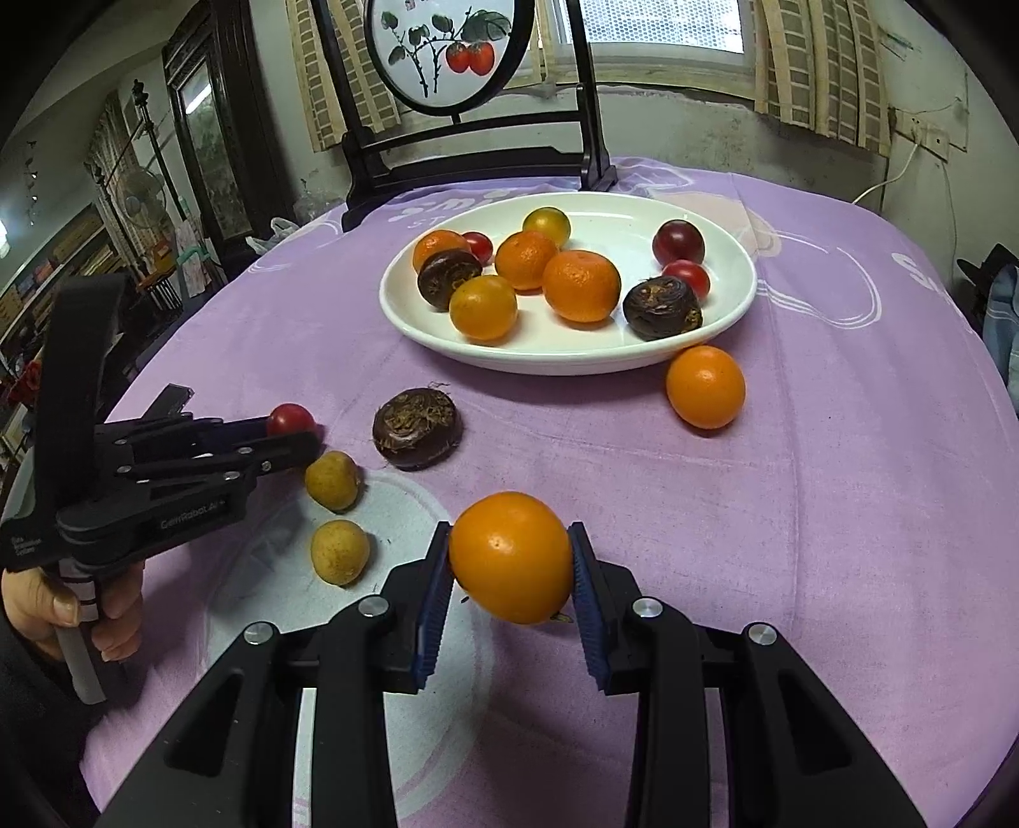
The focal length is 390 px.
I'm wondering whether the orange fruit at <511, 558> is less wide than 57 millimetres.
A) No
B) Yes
B
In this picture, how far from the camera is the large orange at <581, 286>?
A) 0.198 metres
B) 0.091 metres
A
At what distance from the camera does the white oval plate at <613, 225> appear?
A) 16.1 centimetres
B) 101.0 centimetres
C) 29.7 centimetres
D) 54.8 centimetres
C
